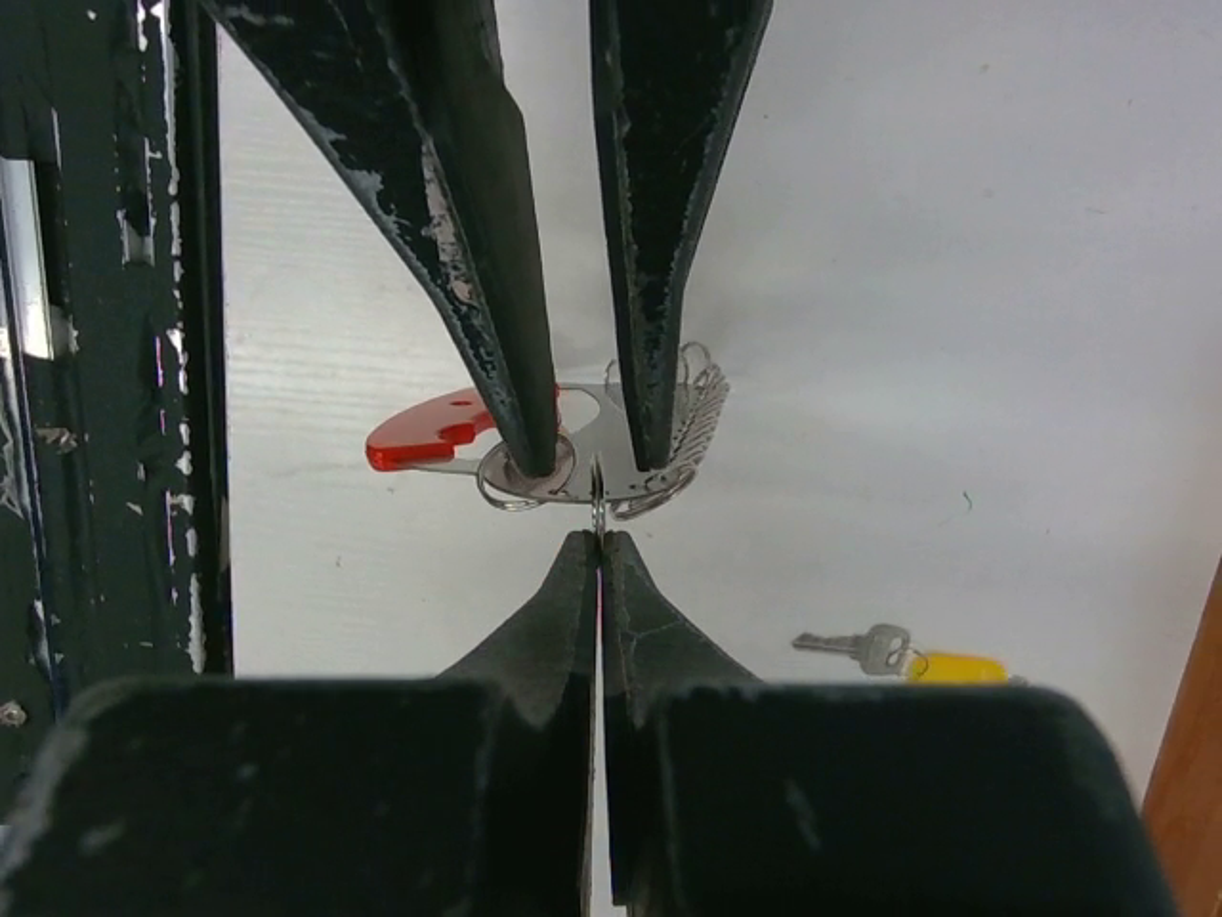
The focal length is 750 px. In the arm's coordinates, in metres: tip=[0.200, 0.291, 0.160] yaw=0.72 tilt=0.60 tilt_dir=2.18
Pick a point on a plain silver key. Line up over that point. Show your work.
Plain silver key: pixel (875, 650)
Spot straight below the gripper: (577, 395)
Offset right in the picture ≈ 0.133 m
Offset up in the picture ≈ -0.119 m
Picture right, in the arm's axes = (cos(yaw), sin(yaw)) = (cos(0.72), sin(0.72)) = (0.752, 0.659)
Picture up, in the arm's axes = (-sin(yaw), cos(yaw)) = (-0.659, 0.752)
Move = offset right · picture right + offset up · picture up = 0.133 · (0.752, 0.659) + (-0.119) · (-0.659, 0.752) = (0.178, -0.002) m
Target = tip + move = (0.200, 0.291) + (0.178, -0.002) = (0.378, 0.289) m
Length of the move = √(0.178² + (-0.002)²) = 0.178 m
Lined up before moving (within 0.02 m)? 0.178 ≥ 0.02, so no
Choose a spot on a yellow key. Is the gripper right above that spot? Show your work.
Yellow key: pixel (930, 667)
Spot straight below the gripper: (577, 395)
Offset right in the picture ≈ 0.159 m
Offset up in the picture ≈ -0.128 m
Picture right, in the arm's axes = (cos(yaw), sin(yaw)) = (cos(0.72), sin(0.72)) = (0.752, 0.659)
Picture up, in the arm's axes = (-sin(yaw), cos(yaw)) = (-0.659, 0.752)
Move = offset right · picture right + offset up · picture up = 0.159 · (0.752, 0.659) + (-0.128) · (-0.659, 0.752) = (0.204, 0.009) m
Target = tip + move = (0.200, 0.291) + (0.204, 0.009) = (0.404, 0.300) m
Length of the move = √(0.204² + 0.009²) = 0.204 m
Lined up (within 0.02 m)? 0.204 ≥ 0.02, so no
